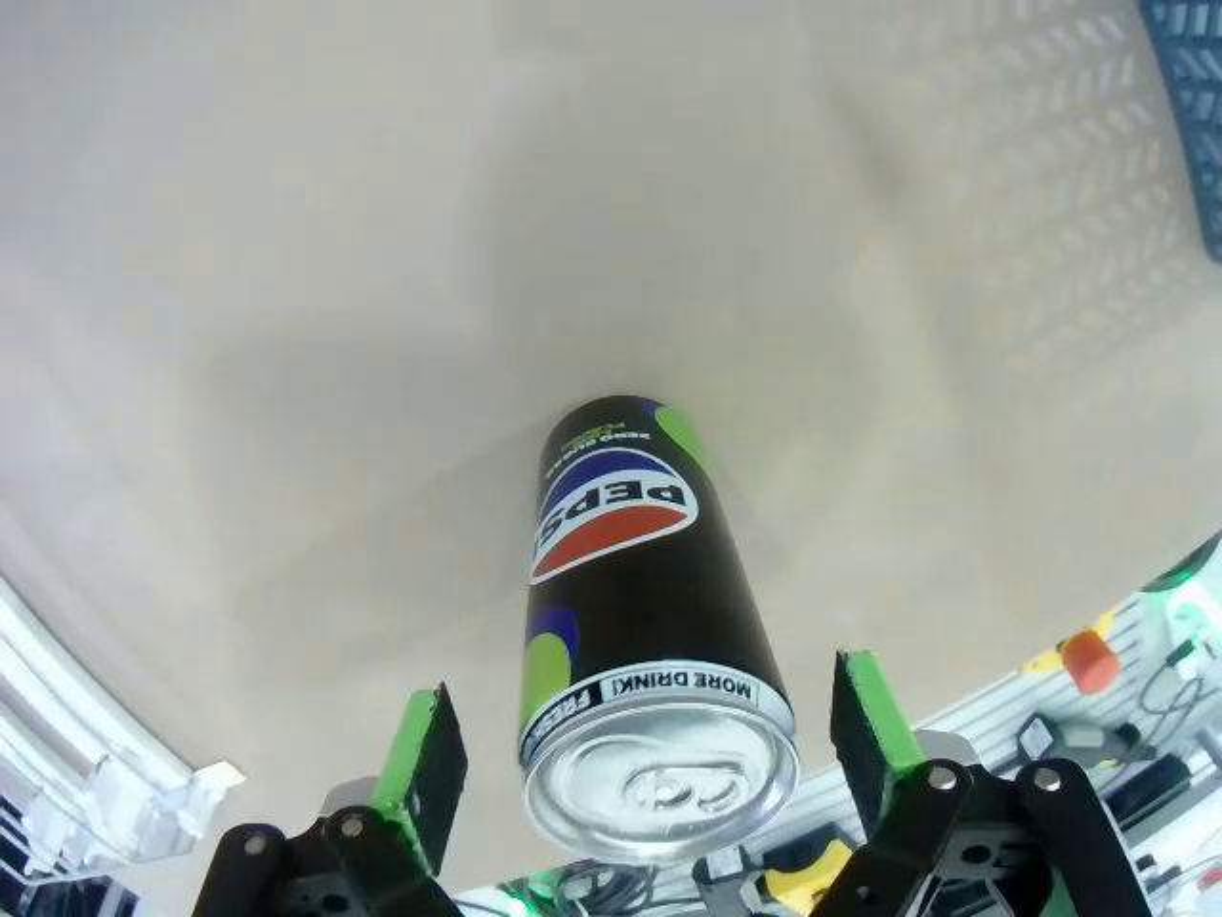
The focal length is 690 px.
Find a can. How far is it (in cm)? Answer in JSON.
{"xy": [655, 740], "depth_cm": 10.6}
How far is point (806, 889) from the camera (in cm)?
54.5
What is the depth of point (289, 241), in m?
0.197
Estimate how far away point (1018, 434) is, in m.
0.243
